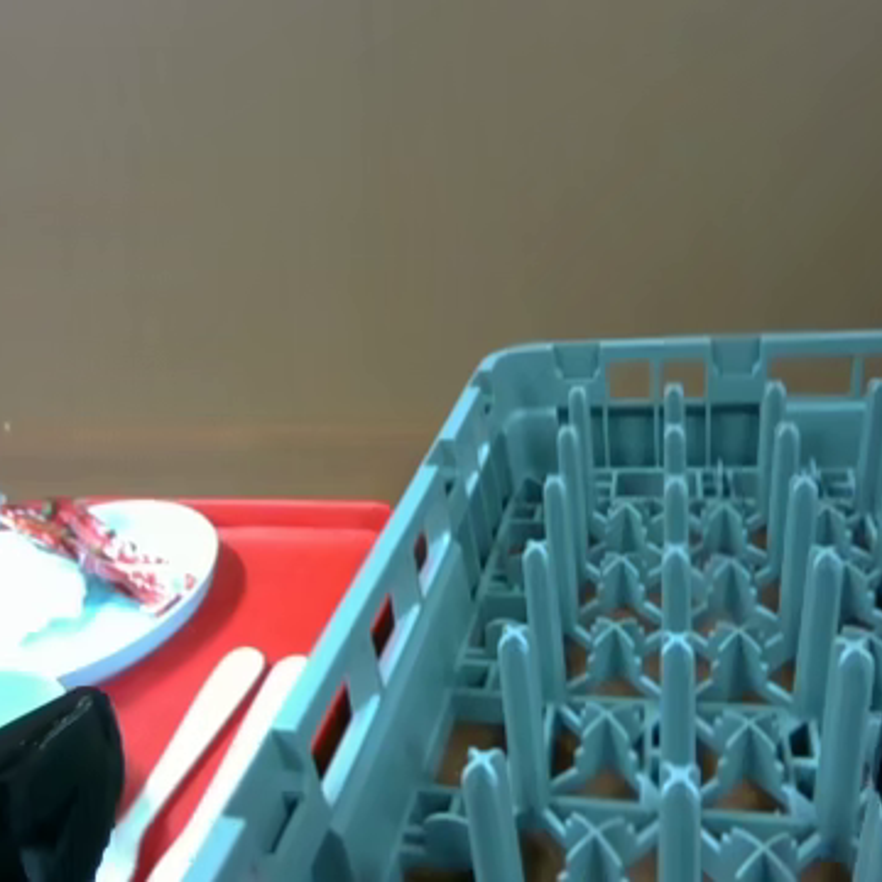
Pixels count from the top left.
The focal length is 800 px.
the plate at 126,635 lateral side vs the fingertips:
left
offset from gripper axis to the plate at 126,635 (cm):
left 20 / down 20
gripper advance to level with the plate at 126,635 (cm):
27
